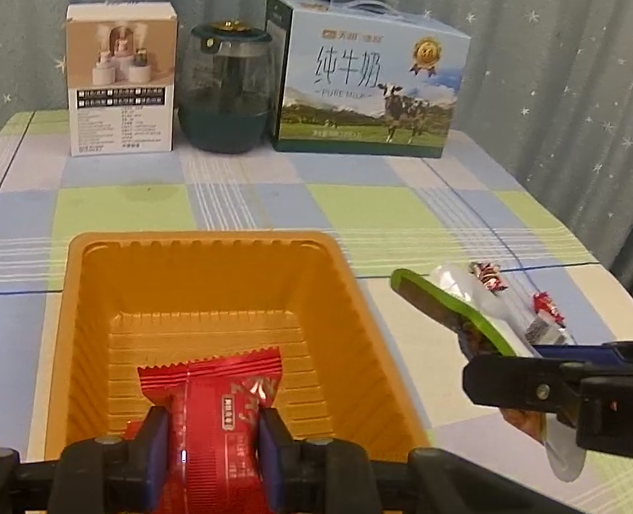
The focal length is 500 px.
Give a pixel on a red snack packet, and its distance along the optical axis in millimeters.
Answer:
(213, 410), 144 millimeters

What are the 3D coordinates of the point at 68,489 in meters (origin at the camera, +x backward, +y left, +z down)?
(-0.071, 0.041, 0.039)

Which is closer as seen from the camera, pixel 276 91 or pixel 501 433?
pixel 501 433

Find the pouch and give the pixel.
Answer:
(452, 302)

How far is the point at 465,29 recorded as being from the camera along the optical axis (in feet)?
2.811

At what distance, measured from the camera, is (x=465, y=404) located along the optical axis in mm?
391

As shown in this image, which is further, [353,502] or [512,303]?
[512,303]

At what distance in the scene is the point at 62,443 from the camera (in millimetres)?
222

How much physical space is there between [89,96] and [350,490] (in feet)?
1.942

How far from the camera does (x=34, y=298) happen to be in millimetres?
381

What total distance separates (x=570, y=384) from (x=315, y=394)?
0.832 ft

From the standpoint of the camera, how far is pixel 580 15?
0.950 meters

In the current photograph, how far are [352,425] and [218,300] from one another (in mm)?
155

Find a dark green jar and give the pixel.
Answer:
(227, 90)

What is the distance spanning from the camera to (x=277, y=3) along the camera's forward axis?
0.622 metres

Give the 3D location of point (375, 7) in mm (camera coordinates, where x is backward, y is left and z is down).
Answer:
(-683, -101, -369)

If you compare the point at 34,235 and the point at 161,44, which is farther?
the point at 161,44

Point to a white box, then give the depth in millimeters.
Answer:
(122, 80), 552 millimeters

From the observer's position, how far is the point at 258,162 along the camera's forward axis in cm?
64.6

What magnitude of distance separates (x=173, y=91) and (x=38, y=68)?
30.9 centimetres

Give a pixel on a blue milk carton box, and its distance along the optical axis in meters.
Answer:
(368, 80), 0.663 meters

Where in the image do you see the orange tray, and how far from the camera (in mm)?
(89, 302), 334 mm

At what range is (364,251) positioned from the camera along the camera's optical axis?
1.747 ft
